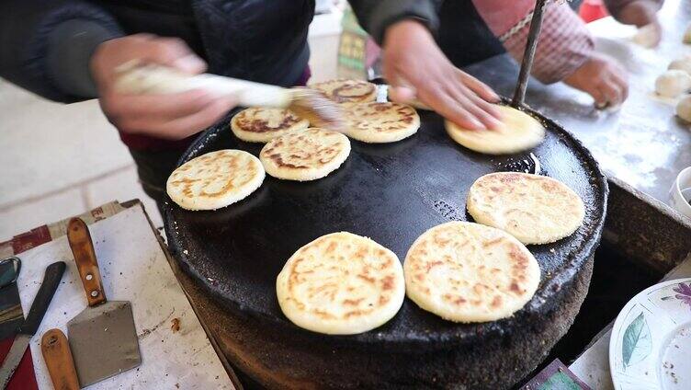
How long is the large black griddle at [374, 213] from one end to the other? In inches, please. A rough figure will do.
approximately 18in

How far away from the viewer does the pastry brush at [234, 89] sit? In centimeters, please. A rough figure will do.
approximately 56cm

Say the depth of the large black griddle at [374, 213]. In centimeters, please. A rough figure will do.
approximately 58cm

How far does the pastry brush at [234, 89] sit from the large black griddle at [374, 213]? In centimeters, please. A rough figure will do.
approximately 19cm

